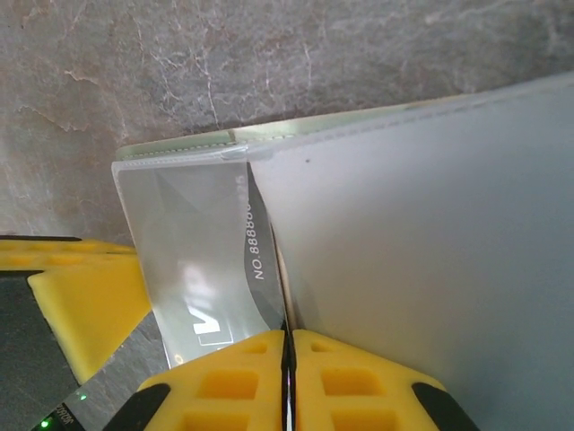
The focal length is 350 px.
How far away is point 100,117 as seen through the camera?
0.127 metres

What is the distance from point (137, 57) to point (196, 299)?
2.97 inches

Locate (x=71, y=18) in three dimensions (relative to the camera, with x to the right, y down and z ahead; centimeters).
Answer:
(-7.5, -6.6, 11.8)

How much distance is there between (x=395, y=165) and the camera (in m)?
0.062

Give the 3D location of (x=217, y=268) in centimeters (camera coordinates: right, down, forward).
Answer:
(-2.1, 1.6, 10.1)

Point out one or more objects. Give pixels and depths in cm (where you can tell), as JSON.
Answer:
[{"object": "card", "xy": [254, 247], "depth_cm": 9.1}, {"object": "clear pocket", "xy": [421, 224]}]

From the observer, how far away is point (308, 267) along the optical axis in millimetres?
80

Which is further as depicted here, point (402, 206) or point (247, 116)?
point (247, 116)

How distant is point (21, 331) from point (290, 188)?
83mm

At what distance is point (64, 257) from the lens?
0.114m

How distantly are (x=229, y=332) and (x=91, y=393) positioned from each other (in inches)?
8.78

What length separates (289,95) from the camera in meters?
0.076

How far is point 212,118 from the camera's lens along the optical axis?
0.092 meters

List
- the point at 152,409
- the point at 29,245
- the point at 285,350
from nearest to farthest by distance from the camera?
the point at 152,409 < the point at 285,350 < the point at 29,245

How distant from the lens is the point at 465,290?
60 millimetres

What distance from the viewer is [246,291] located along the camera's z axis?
0.098 m

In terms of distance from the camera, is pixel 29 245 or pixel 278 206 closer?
pixel 278 206
